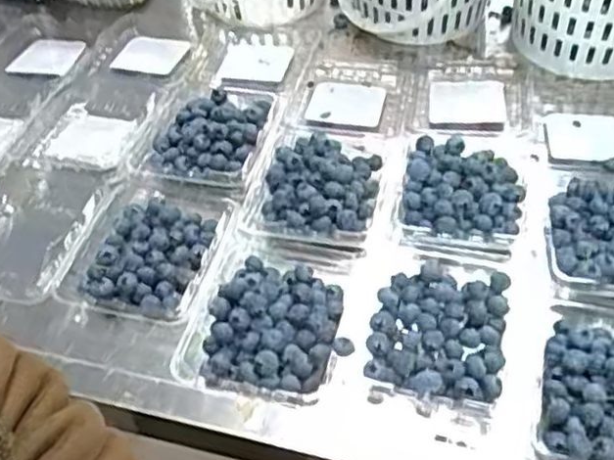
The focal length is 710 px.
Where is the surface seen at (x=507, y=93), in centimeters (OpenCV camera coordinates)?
(19.0, -12.9, 66.6)

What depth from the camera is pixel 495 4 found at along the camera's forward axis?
2.583 ft

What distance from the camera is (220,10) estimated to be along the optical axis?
76.8 centimetres

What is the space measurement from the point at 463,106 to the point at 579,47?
120 mm

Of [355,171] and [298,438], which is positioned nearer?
[298,438]

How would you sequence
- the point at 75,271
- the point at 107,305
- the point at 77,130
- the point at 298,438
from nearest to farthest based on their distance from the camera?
the point at 298,438 → the point at 107,305 → the point at 75,271 → the point at 77,130

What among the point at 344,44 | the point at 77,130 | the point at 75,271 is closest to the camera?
the point at 75,271

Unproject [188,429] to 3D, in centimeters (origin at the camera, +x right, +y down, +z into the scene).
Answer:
(-7.5, 12.5, 45.4)

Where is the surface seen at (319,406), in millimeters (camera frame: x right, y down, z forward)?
(8, 116, 475)

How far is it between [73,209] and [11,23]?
0.997 feet

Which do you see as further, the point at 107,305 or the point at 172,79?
the point at 172,79

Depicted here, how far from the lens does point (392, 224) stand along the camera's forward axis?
560 mm

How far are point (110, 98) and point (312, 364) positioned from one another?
1.187ft

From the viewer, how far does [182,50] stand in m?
0.75

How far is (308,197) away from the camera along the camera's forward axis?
0.56m

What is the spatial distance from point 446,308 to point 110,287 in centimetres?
24.7

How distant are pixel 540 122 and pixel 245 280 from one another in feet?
1.06

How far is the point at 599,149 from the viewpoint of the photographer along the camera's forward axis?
0.62m

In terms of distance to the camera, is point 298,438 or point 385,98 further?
point 385,98

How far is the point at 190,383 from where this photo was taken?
477mm

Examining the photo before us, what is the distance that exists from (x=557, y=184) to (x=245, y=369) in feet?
0.96

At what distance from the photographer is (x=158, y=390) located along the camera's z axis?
0.47 meters

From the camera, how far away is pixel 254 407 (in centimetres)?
45.9
